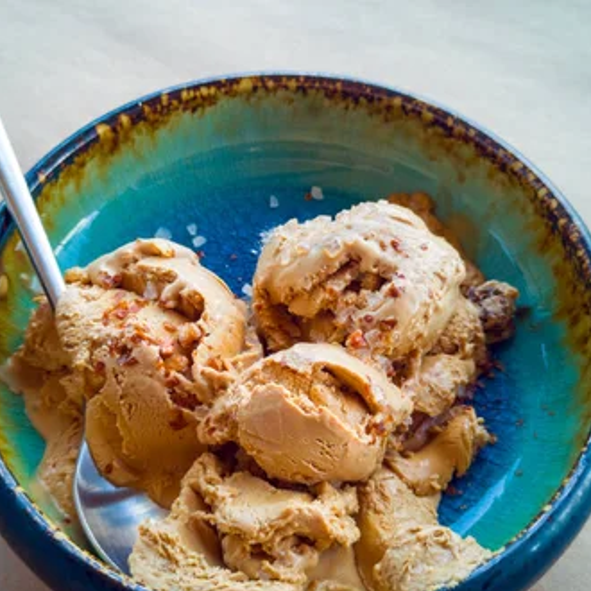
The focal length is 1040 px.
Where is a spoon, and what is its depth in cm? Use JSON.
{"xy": [90, 488], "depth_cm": 24.0}
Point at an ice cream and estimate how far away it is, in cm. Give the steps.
Location: (285, 416)
Opposite edges: (31, 412), (471, 398)
Size in pixels = sqrt((471 - 31)^2 + (412 - 398)^2) = 440 px
True size: about 10.0 cm
Distance = focal length * true size / size in pixels = 1040 * 10.0 / 440 = 23.6 cm
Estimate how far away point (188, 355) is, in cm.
24.0
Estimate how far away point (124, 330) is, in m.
0.239
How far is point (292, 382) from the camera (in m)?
0.226
